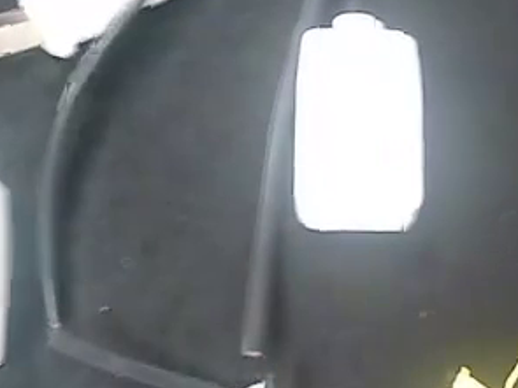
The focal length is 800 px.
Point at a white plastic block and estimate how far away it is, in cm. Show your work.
Location: (359, 100)
Edge pixels: (295, 122), (422, 122)
Size in the image = 422 − 295 = 127 px
Real size ≈ 3.4 cm
Distance = focal length × real size / size in the image = 800 × 3.4 / 127 = 21.4 cm
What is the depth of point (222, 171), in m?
0.22
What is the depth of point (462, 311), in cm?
21.8
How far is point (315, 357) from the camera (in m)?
0.21
